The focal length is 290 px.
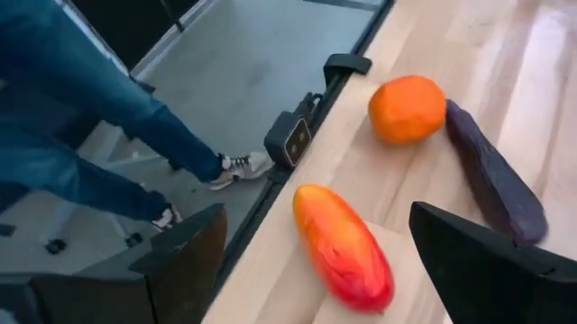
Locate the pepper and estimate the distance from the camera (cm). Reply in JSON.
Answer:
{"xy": [343, 247], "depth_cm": 22.2}

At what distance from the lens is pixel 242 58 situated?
174.7 cm

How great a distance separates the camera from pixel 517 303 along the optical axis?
0.062 meters

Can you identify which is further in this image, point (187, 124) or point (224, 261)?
point (187, 124)

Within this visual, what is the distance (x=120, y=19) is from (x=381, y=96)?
1.944 m

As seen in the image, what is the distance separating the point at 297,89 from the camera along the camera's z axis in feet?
4.961

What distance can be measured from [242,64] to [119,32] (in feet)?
2.505

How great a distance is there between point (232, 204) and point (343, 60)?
946 millimetres

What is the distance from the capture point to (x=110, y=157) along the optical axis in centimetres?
143.2

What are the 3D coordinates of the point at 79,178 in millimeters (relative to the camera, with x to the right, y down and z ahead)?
(-651, 47, 895)

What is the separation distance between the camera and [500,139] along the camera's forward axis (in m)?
0.302

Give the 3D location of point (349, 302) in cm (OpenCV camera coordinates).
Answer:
(4.6, 10.7, 22.2)

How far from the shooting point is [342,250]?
221mm

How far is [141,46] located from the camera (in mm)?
1853

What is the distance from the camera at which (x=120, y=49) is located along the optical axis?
1756mm

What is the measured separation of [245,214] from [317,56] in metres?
1.467

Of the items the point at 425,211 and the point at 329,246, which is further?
the point at 329,246

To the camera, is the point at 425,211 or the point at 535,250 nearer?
the point at 535,250
